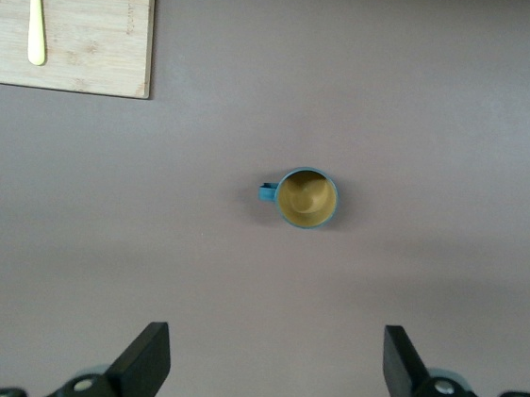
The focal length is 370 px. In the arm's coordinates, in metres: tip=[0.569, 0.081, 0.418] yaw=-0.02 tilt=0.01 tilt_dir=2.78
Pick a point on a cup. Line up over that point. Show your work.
Cup: at (305, 196)
Where the gripper would land: (298, 207)
Offset right in the image ≈ 0.011 m
Offset up in the image ≈ 0.017 m
Image right, in the arm's axes = (cos(yaw), sin(yaw)) = (cos(-0.02), sin(-0.02)) = (1.000, -0.020)
Image up, in the arm's axes = (-sin(yaw), cos(yaw)) = (0.020, 1.000)
Move = offset right * image right + offset up * image up = 0.011 * (1.000, -0.020) + 0.017 * (0.020, 1.000) = (0.011, 0.017) m
Target = tip + move = (0.569, 0.081) + (0.011, 0.017) = (0.580, 0.098) m
Distance to move = sqrt(0.011^2 + 0.017^2) = 0.02025 m
Lined up before the move (within 0.02 m)? 0.02025 >= 0.02, so no
